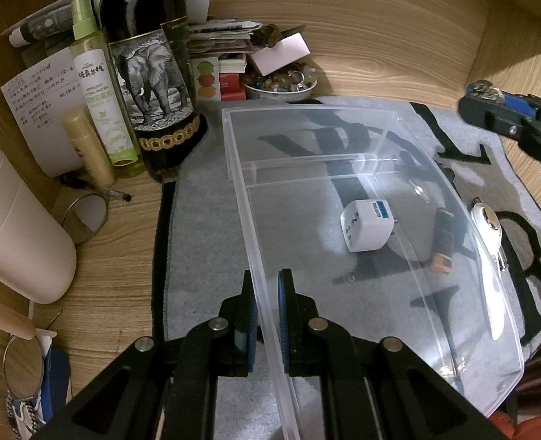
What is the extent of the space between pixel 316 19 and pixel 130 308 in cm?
42.7

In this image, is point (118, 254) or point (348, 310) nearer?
point (348, 310)

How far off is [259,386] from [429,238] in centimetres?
17.7

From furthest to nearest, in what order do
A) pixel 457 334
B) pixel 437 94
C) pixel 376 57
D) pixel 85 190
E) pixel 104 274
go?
1. pixel 437 94
2. pixel 376 57
3. pixel 85 190
4. pixel 104 274
5. pixel 457 334

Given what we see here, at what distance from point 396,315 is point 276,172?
0.545ft

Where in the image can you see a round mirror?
(85, 218)

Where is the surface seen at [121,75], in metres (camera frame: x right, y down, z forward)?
(-0.114, -0.109, 0.132)

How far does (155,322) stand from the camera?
0.16 meters

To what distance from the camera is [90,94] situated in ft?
0.50

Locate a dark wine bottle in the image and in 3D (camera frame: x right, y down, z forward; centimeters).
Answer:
(152, 73), at (-8.7, -10.7, 13.7)

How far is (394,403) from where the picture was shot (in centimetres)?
4.5

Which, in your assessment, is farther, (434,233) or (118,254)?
(118,254)

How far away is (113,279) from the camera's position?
0.583ft

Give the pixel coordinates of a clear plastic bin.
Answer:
(348, 167)

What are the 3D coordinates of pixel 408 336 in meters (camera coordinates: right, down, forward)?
(0.110, 0.093, 0.152)

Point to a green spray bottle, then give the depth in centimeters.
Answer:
(101,92), 15.4 centimeters

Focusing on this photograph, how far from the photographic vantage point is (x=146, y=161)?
214 millimetres

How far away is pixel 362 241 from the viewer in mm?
175

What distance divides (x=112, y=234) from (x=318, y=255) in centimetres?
19.7

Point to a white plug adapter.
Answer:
(367, 226)

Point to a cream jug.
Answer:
[6, 234]

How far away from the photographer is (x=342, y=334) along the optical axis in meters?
0.07

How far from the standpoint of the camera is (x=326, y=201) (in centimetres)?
21.8
